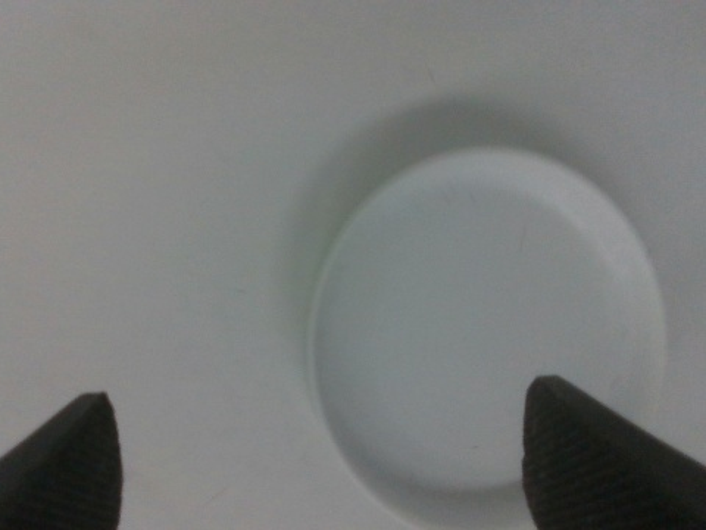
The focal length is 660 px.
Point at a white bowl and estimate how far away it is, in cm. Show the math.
Location: (490, 317)
Endpoints: (342, 451), (622, 215)
Apparent span = sqrt((622 - 342)**2 + (451 - 215)**2) = 366 px
Real span ~ 19.3 cm
Distance = focal length * real span / apparent span = 660 * 19.3 / 366 = 34.8 cm
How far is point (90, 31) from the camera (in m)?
0.31
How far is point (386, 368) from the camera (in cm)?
33.2
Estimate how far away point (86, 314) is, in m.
0.31
